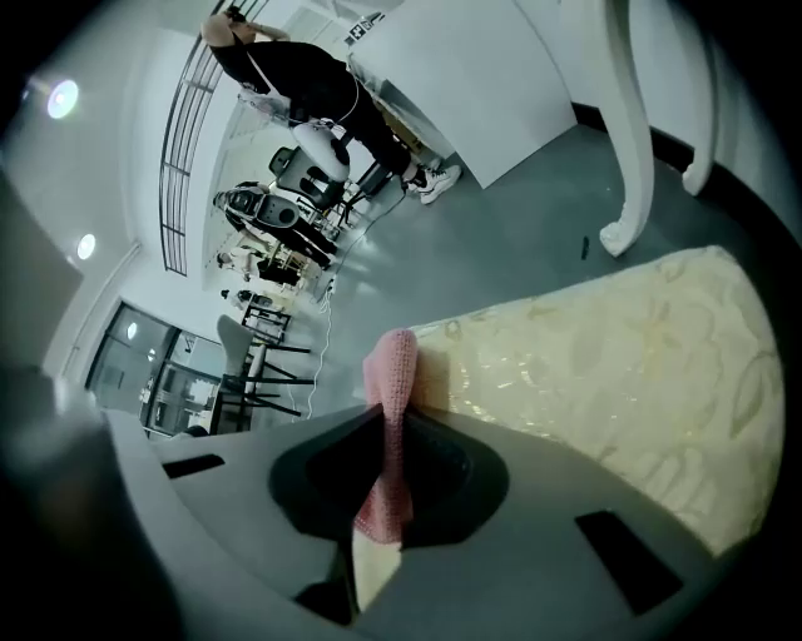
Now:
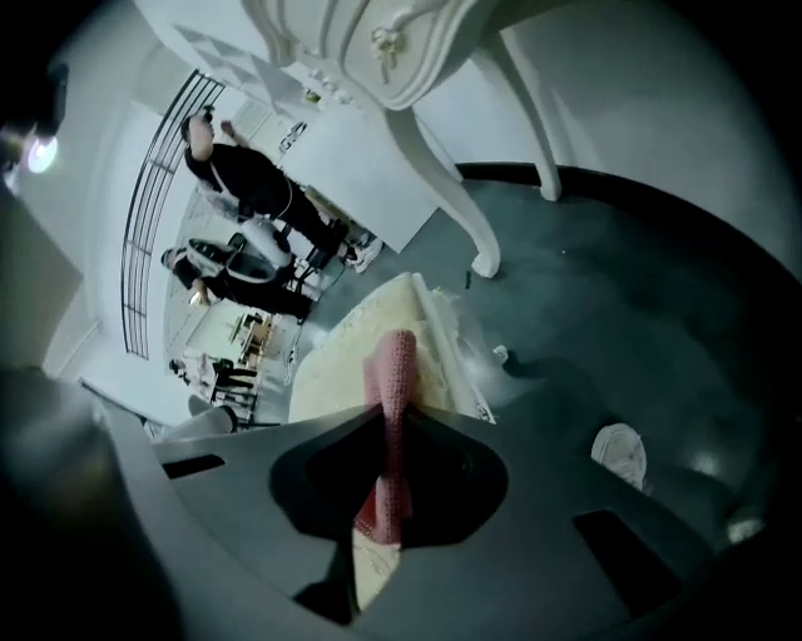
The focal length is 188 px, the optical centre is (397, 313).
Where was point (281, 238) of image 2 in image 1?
[339, 147]
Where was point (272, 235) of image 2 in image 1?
[329, 143]
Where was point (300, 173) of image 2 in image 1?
[375, 63]
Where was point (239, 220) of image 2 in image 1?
[291, 125]
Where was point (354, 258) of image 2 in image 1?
[422, 184]
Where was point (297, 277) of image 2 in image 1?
[345, 201]
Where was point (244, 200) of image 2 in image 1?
[297, 101]
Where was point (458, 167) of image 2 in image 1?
[575, 108]
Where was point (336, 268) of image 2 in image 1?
[393, 196]
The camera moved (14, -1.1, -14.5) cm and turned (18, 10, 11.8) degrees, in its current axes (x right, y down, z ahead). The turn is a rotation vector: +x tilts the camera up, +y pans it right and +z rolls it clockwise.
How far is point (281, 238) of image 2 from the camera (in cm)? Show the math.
In image 1: (339, 147)
Lens distortion: too large to triangulate
Estimated depth ≈ 115.7 cm
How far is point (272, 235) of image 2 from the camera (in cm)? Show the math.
In image 1: (329, 143)
Lens distortion: too large to triangulate
Estimated depth ≈ 107.7 cm
